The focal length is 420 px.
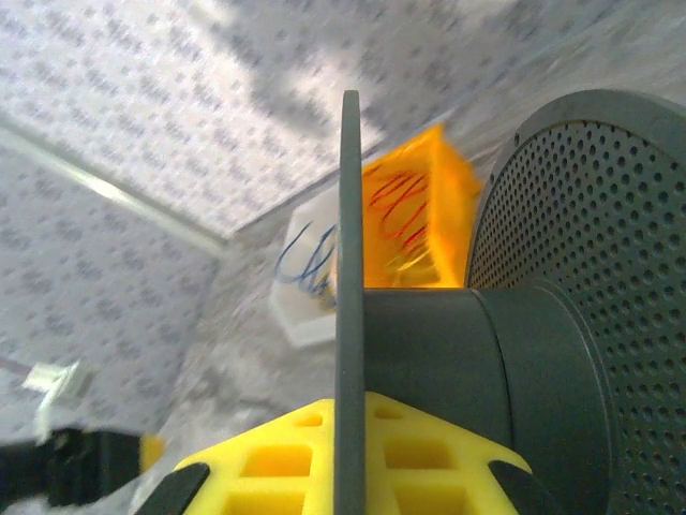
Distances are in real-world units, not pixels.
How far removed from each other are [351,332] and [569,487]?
81 mm

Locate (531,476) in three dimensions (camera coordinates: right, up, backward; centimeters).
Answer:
(2.7, -3.1, -5.9)

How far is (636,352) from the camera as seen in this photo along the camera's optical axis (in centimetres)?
9.9

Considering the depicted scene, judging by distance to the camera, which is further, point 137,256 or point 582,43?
point 137,256

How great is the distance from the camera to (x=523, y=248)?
0.150 metres

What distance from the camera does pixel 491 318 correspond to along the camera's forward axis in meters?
0.122

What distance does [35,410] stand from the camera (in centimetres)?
70.8

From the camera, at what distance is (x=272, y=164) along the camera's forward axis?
75.1 centimetres

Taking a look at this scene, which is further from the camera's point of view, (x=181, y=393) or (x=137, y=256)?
(x=137, y=256)

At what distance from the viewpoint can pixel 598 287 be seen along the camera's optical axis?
4.33 inches

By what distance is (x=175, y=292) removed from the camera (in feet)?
3.042

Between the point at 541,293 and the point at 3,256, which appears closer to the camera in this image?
the point at 541,293

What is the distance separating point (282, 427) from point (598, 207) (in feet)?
0.311

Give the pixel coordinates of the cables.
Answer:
[402,209]

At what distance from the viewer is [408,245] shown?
46.0 cm

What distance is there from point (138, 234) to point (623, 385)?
0.960m

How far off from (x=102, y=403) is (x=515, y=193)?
2.832 feet

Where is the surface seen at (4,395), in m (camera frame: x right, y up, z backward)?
(-0.563, -0.228, -0.687)
